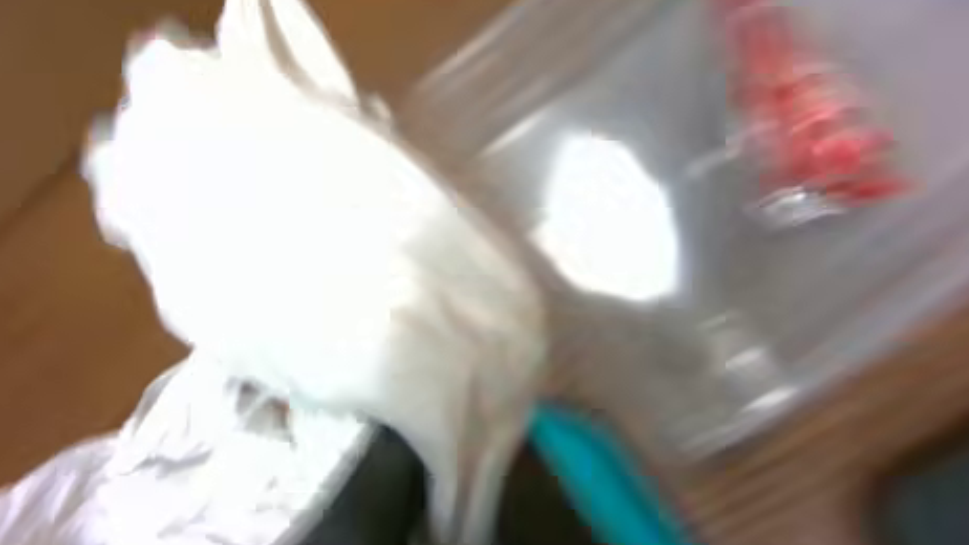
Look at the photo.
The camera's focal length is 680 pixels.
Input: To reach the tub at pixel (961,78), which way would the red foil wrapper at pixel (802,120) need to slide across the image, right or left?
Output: right
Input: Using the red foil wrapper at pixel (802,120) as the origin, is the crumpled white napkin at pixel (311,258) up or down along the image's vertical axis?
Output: down
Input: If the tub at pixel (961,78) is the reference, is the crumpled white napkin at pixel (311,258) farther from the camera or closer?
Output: closer
